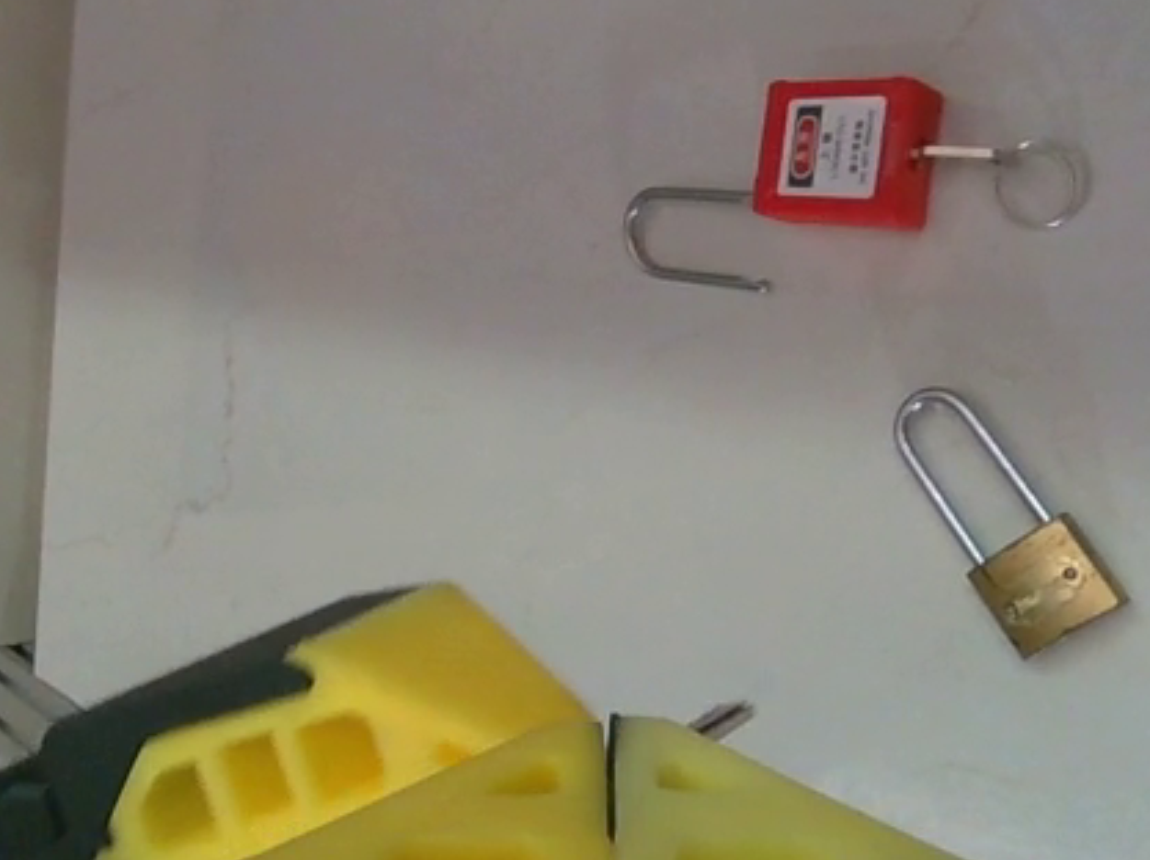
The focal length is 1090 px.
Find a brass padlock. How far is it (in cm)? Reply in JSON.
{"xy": [1041, 585], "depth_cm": 26.9}
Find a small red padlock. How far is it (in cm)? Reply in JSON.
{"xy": [845, 155], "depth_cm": 29.3}
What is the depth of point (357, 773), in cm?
14.0
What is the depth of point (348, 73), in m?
0.468
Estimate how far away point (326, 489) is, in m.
0.474
